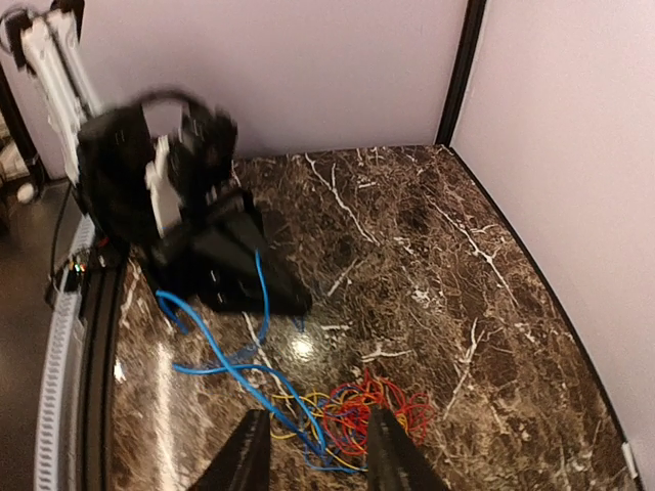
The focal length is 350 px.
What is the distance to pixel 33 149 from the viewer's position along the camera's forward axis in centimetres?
60.1

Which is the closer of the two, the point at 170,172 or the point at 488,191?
the point at 170,172

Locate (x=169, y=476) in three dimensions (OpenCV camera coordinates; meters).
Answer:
(-0.176, 0.272, 0.329)

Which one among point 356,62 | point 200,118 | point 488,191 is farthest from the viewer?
point 488,191

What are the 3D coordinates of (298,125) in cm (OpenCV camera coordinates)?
(-4.4, -27.0, 75.3)

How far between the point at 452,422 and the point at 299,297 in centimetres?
31.9

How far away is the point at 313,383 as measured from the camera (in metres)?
0.42

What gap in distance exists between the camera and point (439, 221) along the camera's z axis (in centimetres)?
62.5

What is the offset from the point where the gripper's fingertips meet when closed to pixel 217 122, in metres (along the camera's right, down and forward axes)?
(-0.056, -0.121, 0.087)

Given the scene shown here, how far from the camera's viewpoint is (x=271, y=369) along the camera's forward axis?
433 millimetres

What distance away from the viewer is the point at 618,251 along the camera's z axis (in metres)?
0.39

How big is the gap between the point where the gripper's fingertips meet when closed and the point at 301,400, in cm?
34.3

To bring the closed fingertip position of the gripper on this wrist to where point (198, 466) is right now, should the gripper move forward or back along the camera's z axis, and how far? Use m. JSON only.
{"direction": "back", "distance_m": 0.031}

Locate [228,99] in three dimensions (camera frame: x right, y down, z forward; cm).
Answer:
(-18.4, -30.3, 66.7)

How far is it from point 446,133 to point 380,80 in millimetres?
238

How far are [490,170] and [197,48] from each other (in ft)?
2.15

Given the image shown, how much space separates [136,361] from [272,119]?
1.813 feet

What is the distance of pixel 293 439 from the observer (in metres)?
0.38

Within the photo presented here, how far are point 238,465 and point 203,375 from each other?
38.9 centimetres

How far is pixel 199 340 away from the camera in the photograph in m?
0.46

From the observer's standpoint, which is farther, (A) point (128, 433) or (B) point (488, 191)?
(B) point (488, 191)

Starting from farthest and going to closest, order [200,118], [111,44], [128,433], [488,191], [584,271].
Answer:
1. [488,191]
2. [111,44]
3. [584,271]
4. [128,433]
5. [200,118]

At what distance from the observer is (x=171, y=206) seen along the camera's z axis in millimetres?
215

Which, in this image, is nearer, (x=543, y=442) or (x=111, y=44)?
(x=543, y=442)

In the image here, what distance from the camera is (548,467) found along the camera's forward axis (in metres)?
0.33

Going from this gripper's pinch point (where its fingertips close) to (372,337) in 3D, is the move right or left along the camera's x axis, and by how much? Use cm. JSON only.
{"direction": "right", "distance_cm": 7.4}

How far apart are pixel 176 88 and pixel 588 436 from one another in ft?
3.09
